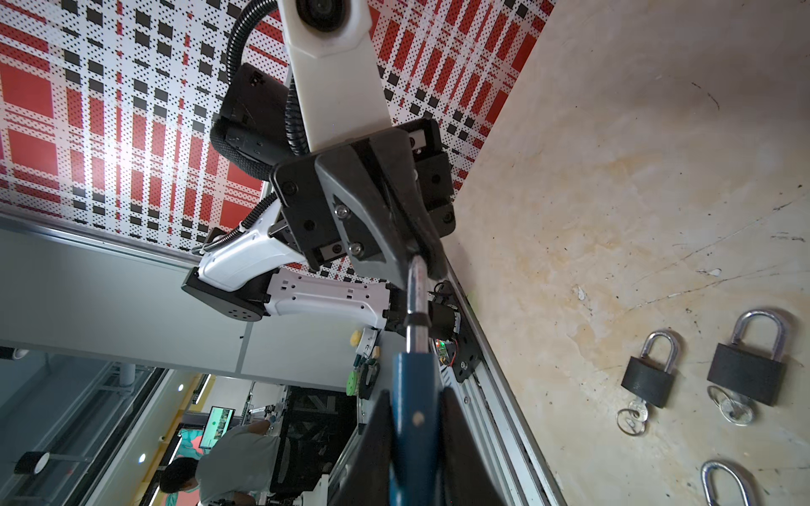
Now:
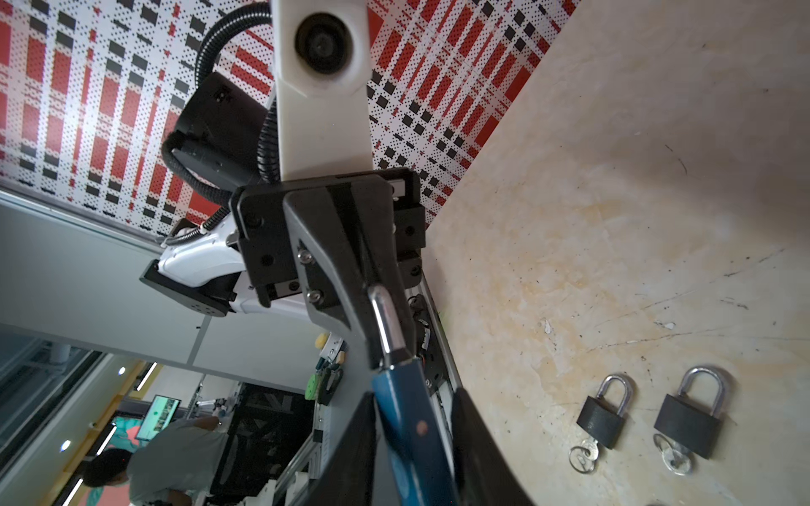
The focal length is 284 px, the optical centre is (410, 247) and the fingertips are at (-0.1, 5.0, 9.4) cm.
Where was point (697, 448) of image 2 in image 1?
[759, 396]
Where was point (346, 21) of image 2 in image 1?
out of view
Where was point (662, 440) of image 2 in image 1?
[718, 392]
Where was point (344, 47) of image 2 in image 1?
[342, 1]
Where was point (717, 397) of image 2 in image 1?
[777, 339]
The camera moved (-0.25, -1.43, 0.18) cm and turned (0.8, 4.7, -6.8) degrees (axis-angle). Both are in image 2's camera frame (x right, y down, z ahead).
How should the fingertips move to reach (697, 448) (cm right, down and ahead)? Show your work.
In image 1: (759, 396)
Lens distortion: small, but non-square pixels can throw off triangulation
Depth ≈ 20.4 cm
Right of the camera ≈ 20.7 cm
Down from the camera ≈ 13.6 cm
Offset = (right, down, depth) - fingertips = (20.7, 13.6, 20.4) - (-0.1, 5.0, 9.4) = (20.8, 8.6, 11.0) cm
Would the fingertips close on that exact spot? no
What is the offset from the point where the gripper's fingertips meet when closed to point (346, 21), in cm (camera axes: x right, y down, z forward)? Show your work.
In image 1: out of view, so can't triangulate
Depth ≈ 10.3 cm
Right of the camera ≈ -2.3 cm
Down from the camera ≈ -7.7 cm
Offset = (right, down, depth) - fingertips = (-2.3, -7.7, 10.3) - (-0.1, 5.0, 9.4) = (-2.2, -12.7, 0.9) cm
Would the fingertips close on that exact spot? no
